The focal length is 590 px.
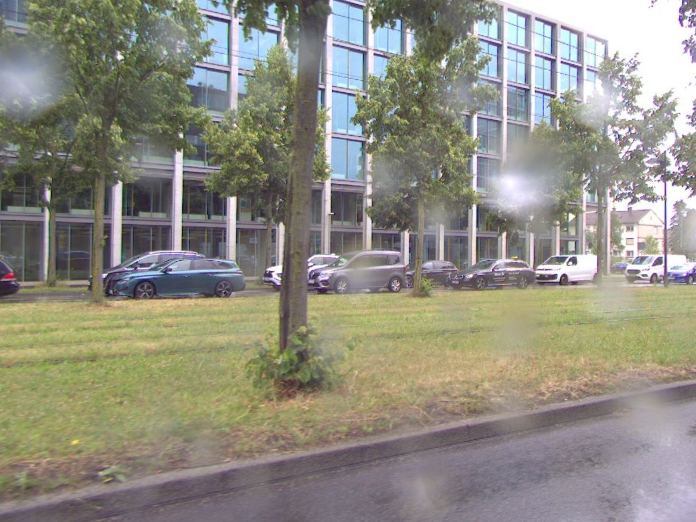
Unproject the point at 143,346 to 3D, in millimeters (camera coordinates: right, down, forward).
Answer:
(-2902, 1163, 8448)

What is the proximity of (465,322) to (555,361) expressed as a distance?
14.1 ft

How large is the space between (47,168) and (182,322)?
17951 mm

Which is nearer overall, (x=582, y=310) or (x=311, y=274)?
(x=311, y=274)

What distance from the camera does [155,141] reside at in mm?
15897

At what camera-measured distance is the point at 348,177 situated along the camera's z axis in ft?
151

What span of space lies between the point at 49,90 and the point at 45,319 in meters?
5.26

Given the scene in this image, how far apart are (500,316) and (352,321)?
10.4 ft

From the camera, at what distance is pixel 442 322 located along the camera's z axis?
37.5ft

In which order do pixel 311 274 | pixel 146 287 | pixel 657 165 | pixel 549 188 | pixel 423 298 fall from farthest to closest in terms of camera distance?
pixel 549 188 → pixel 657 165 → pixel 146 287 → pixel 423 298 → pixel 311 274

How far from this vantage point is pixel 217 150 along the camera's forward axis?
2971cm

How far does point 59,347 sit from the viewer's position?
8424mm

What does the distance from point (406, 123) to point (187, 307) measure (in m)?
11.2

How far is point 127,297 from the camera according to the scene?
16.1m

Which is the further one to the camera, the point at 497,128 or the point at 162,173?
the point at 497,128

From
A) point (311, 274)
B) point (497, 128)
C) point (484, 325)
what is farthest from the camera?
point (497, 128)

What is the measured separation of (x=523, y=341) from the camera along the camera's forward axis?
8.88 meters

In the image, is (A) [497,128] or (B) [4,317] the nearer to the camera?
(B) [4,317]

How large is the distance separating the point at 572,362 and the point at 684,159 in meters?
28.8

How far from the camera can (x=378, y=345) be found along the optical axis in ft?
27.6

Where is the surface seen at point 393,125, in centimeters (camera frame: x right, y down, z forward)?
(153, -431, 1927)

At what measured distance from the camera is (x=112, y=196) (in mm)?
36847

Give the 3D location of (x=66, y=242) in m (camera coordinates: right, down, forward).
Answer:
(-17.76, -1.15, 37.43)
